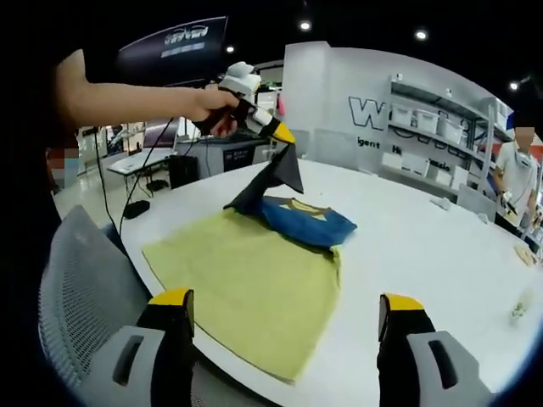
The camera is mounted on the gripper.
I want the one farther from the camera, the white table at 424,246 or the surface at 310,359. the white table at 424,246
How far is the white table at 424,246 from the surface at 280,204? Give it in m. 0.442m
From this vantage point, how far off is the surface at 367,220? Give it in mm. 484mm
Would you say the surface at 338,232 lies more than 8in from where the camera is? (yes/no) yes
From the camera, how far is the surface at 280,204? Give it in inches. 21.0in
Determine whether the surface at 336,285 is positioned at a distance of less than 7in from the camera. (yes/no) no
